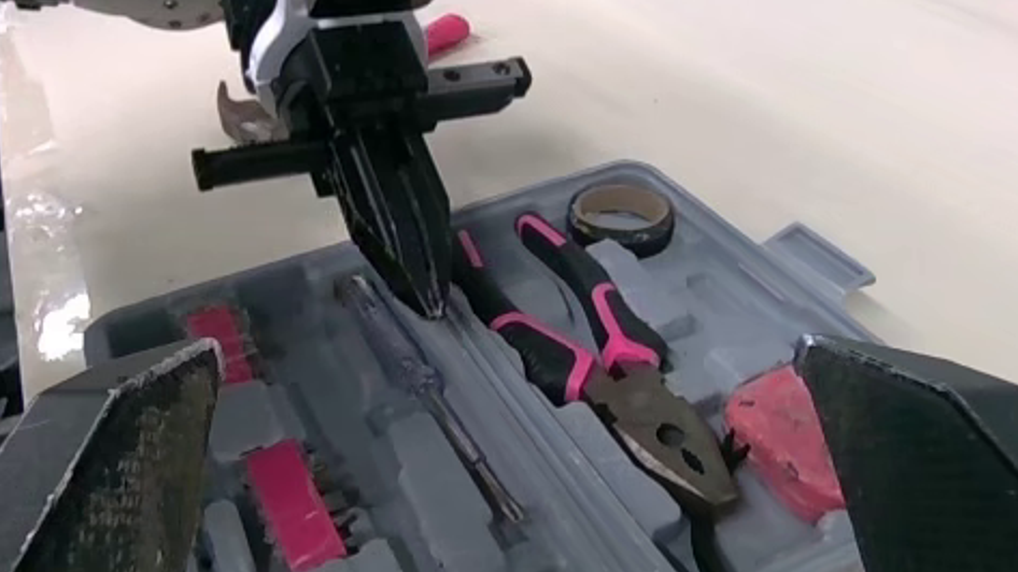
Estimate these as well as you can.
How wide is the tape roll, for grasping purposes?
0.041 m.
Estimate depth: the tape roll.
0.348 m.
